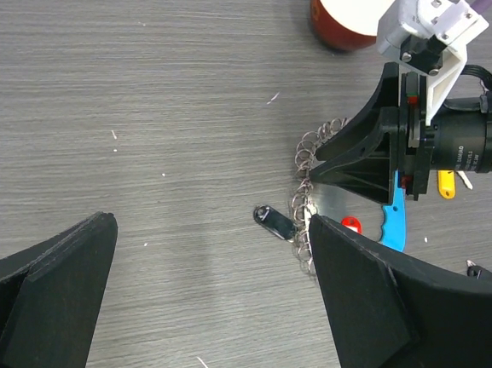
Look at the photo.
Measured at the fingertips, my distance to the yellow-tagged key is 38.1 cm.
